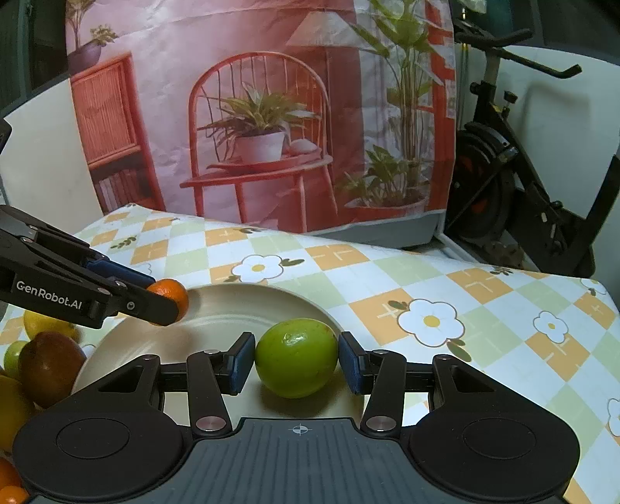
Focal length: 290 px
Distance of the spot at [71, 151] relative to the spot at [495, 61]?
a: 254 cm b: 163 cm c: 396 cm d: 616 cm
b
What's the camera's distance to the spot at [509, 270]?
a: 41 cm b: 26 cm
b
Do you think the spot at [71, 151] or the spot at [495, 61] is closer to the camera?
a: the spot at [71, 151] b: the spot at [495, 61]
b
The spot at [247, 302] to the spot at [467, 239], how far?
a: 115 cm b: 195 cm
a
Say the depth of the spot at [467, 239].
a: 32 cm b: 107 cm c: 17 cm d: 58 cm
b
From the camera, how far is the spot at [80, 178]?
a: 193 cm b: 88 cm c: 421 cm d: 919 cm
b
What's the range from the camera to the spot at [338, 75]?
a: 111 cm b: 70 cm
b
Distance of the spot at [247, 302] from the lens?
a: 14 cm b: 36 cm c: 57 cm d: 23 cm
d
